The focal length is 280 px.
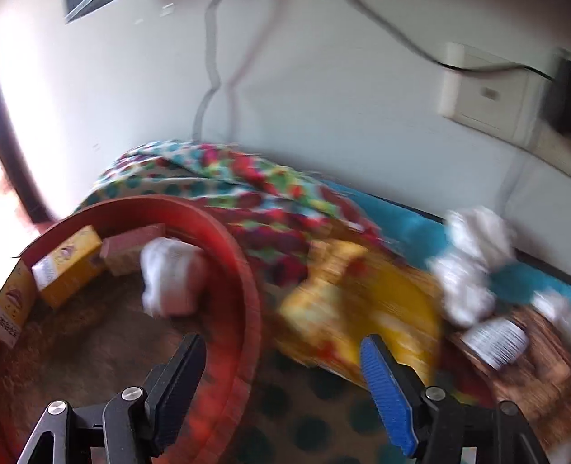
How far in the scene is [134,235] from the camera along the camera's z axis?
0.24m

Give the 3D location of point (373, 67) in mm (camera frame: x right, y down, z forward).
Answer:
(83, -160, 223)

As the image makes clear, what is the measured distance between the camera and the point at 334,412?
15.1 cm

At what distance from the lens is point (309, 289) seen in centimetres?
17.9

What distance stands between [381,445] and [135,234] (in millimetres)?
274

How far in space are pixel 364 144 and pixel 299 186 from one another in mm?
83

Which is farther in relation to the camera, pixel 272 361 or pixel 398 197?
pixel 398 197

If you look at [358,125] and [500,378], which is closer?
[500,378]

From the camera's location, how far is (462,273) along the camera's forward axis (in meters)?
0.19

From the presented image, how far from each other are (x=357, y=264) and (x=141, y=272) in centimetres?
20.4

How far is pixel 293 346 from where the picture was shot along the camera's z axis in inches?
6.44

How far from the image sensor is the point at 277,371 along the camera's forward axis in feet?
0.57

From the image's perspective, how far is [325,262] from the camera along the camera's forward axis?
0.644ft

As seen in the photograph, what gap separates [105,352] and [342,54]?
1.139 feet

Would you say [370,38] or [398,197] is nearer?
[370,38]

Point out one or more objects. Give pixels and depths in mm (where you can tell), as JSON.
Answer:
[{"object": "rolled white sock", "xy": [173, 282], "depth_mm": 192}, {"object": "yellow snack bag", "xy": [374, 311], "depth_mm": 175}, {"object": "round red tray", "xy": [247, 302]}, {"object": "brown packet", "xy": [510, 348], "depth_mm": 131}]

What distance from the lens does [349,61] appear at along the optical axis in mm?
228

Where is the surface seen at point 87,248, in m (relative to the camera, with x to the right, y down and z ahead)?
(-0.202, 0.011, 0.231)
